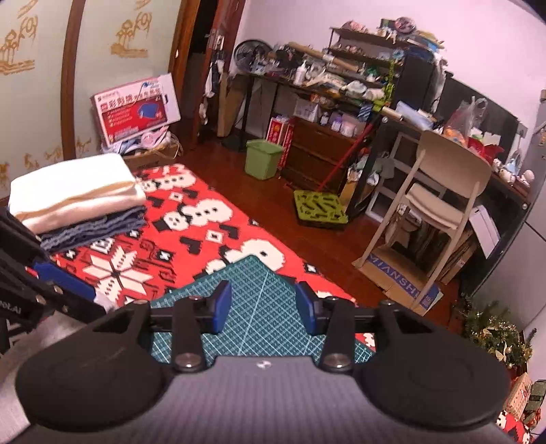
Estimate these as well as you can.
Query: How far is the green bin located at (264,154) away from the grey garment located at (84,233) (metres)?
Result: 1.475 metres
Query: Of the grey garment located at (84,233) and the green bin located at (264,154), which has the smaller depth?
Result: the grey garment
Query: How wide must the gripper open to fit around the green bin located at (264,154) (metres)?
Result: 0.228 metres
